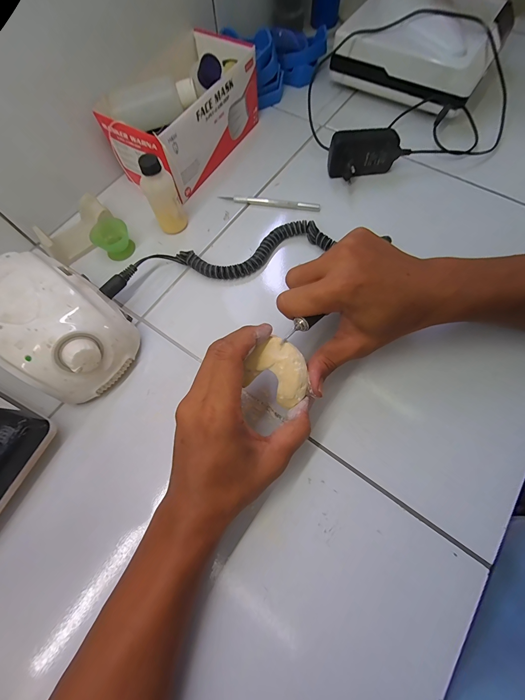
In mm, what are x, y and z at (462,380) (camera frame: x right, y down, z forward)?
(200, 30, 278)

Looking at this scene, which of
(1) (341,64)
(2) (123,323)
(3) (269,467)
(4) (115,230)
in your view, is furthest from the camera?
(1) (341,64)

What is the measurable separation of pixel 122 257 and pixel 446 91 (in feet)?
1.61

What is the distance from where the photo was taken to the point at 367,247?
0.23m

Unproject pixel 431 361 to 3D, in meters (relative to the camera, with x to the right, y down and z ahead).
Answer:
(0.171, 0.011, 0.282)

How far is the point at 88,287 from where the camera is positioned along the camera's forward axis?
273 millimetres

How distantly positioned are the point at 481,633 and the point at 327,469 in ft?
0.55

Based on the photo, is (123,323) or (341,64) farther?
(341,64)

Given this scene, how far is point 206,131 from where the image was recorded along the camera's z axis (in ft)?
1.16

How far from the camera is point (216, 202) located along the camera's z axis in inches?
14.98

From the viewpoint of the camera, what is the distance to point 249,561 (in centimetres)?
22.9

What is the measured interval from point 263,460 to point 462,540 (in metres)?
0.19

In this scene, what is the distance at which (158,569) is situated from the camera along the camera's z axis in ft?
0.62

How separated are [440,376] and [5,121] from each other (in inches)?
27.91

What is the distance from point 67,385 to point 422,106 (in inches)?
23.17

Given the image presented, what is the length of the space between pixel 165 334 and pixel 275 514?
214 mm

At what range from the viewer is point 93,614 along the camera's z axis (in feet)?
0.73

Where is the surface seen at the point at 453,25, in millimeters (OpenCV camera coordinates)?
(255, -435, 373)

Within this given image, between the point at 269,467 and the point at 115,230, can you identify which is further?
the point at 115,230

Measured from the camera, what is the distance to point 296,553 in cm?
23.7

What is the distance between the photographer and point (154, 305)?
1.084 ft

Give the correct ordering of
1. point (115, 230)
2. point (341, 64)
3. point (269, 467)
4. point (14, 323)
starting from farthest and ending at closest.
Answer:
point (341, 64)
point (115, 230)
point (14, 323)
point (269, 467)

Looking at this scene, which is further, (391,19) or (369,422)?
(391,19)
